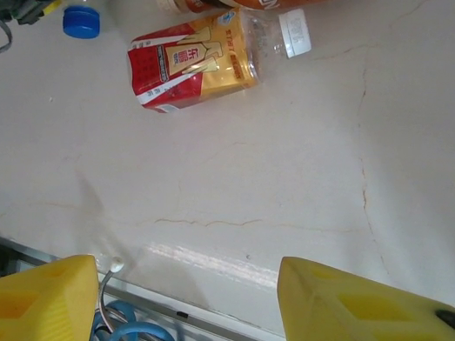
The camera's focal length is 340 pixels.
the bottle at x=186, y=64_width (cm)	5.5
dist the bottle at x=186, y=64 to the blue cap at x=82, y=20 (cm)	11.3
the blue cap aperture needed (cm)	3.1
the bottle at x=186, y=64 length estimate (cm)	12.8
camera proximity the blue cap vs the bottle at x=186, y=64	bottle
